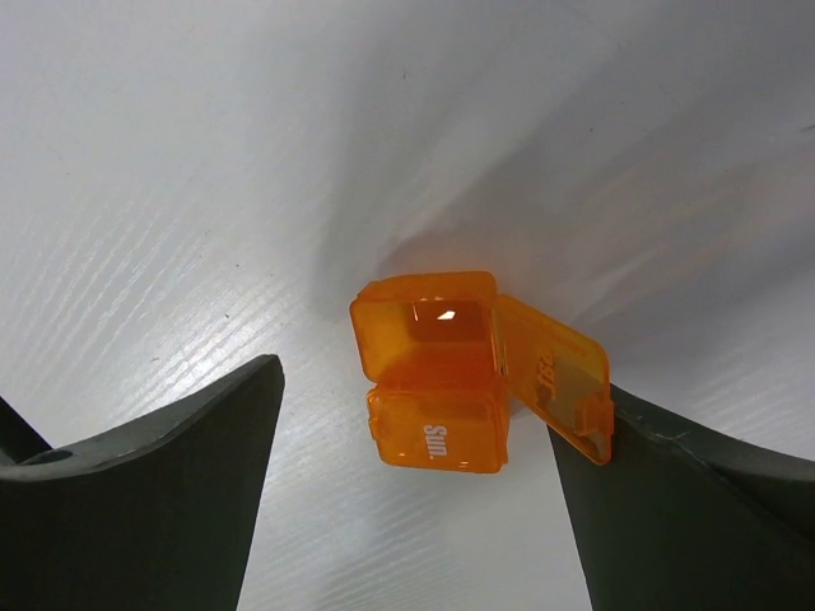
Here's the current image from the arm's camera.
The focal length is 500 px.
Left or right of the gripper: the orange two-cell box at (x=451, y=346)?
The orange two-cell box at (x=451, y=346)? right.

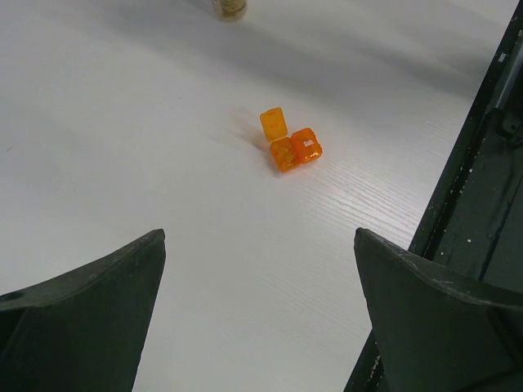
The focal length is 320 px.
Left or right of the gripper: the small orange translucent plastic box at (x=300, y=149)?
The small orange translucent plastic box at (x=300, y=149)? right.

